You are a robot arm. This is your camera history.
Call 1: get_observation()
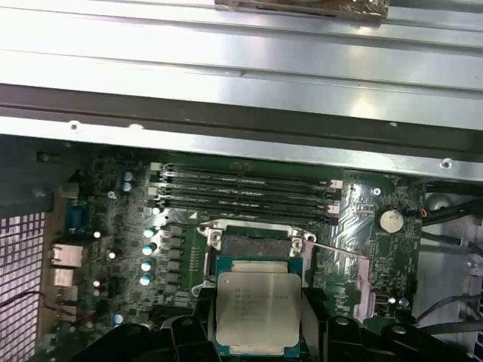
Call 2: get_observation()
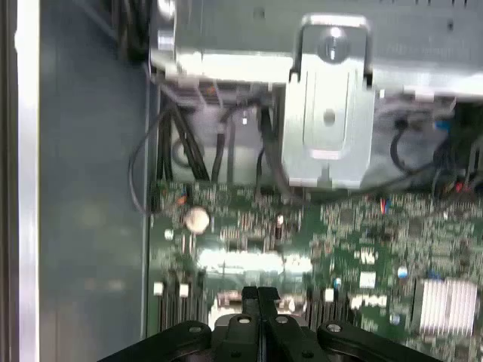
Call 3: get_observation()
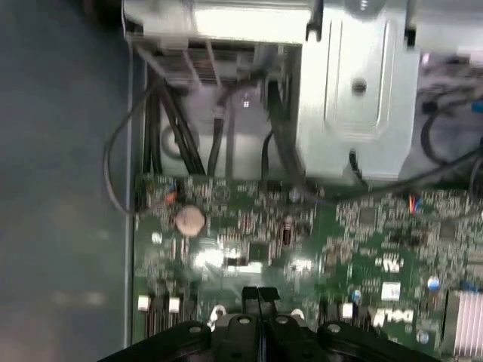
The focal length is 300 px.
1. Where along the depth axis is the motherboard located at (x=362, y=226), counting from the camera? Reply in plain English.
The motherboard located at (x=362, y=226) lies at roughly 21.0cm from the camera.
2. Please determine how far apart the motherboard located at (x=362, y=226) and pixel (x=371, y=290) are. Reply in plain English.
The direct distance between the motherboard located at (x=362, y=226) and pixel (x=371, y=290) works out to 4.8cm.
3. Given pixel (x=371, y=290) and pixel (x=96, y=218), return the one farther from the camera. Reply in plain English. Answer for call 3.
Of pixel (x=371, y=290) and pixel (x=96, y=218), the one farther from the camera is pixel (x=371, y=290).
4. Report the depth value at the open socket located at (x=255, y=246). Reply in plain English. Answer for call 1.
The distance from the camera to the open socket located at (x=255, y=246) is 25.9cm.
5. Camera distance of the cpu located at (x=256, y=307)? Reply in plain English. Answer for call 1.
From the lens, the cpu located at (x=256, y=307) is about 15.1cm away.
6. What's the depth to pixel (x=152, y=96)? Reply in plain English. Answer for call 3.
The camera depth at pixel (x=152, y=96) is 21.6cm.
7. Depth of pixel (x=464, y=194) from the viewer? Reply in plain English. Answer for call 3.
The depth of pixel (x=464, y=194) is 20.8cm.
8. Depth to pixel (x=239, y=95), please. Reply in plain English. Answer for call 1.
The image puts pixel (x=239, y=95) at a depth of 29.0cm.
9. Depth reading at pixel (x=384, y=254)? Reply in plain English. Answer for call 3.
The camera sees pixel (x=384, y=254) at a depth of 21.2cm.
